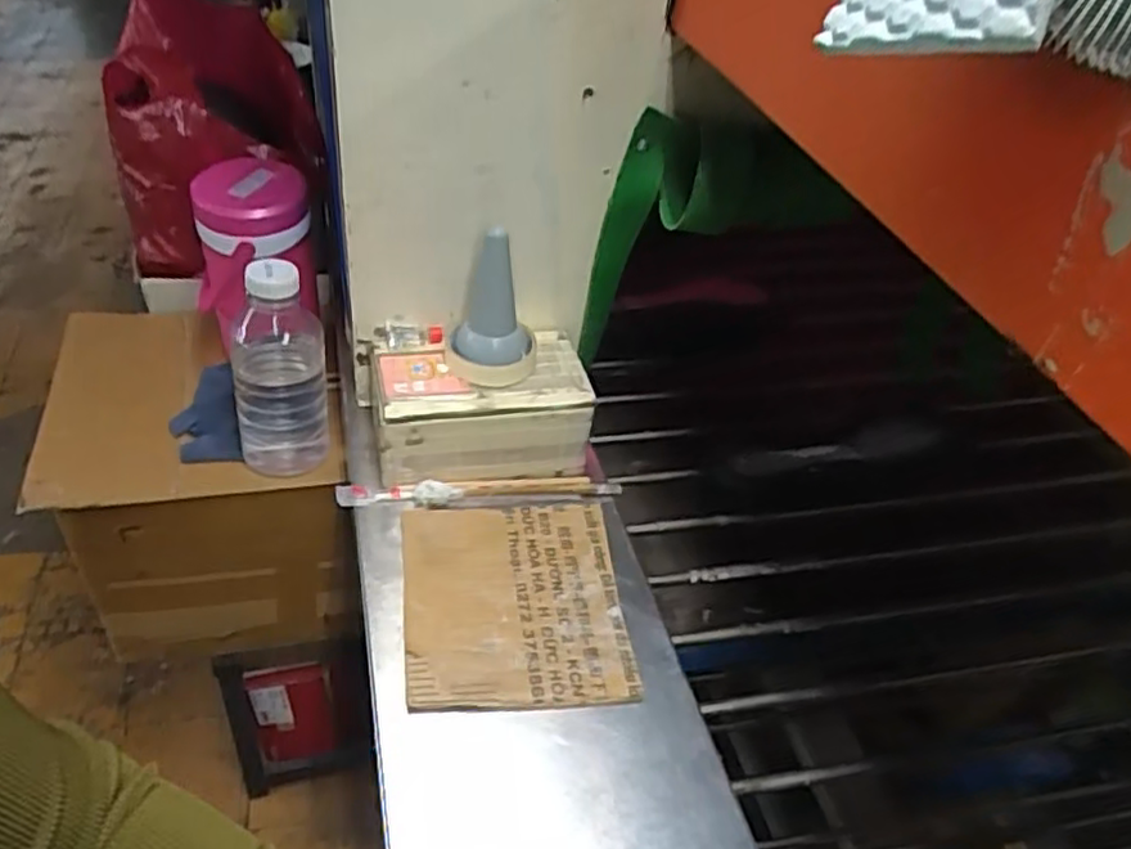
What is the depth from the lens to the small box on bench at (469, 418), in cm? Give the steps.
Opposite edges: (372, 413), (595, 401)
True size across the view ≈ 21.0 cm
Size in pixels = √((595 − 372)² + (413 − 401)²) = 223 px
Focal length ≈ 820 px
Distance = focal length × true size ÷ size in pixels = 820 × 21.0 ÷ 223 = 77.2 cm
